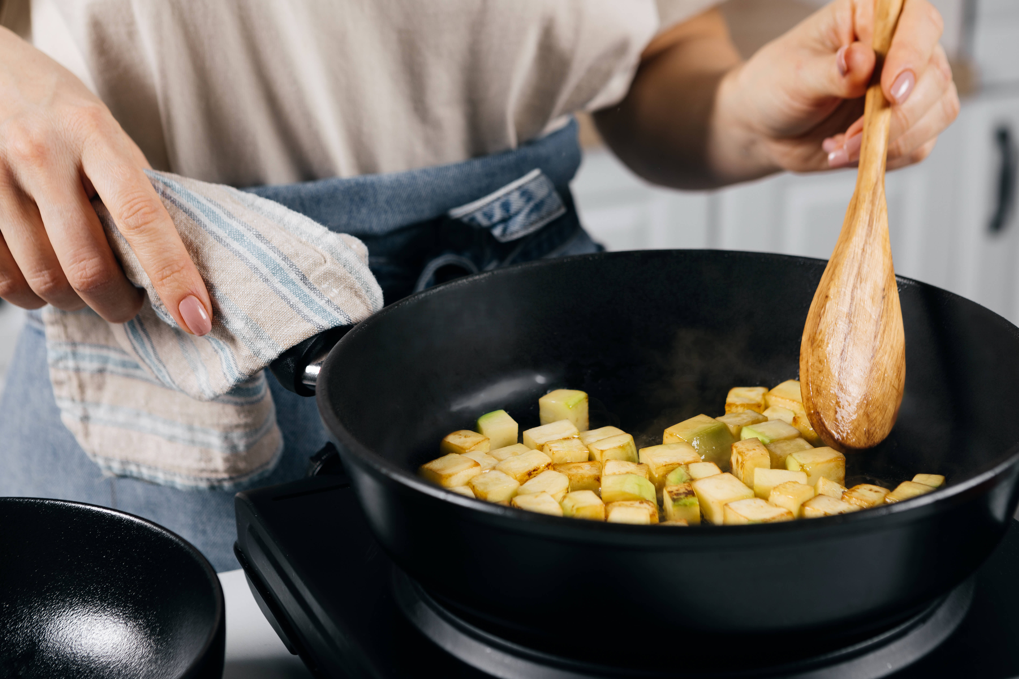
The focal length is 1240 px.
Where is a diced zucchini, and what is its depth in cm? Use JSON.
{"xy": [703, 438], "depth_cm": 47.7}
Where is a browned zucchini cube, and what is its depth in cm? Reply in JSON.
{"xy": [449, 470], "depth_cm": 44.2}
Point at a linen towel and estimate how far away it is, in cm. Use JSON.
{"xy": [214, 373], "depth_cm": 45.9}
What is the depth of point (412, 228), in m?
0.568
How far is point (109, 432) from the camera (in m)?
0.530
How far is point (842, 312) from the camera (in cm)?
46.9
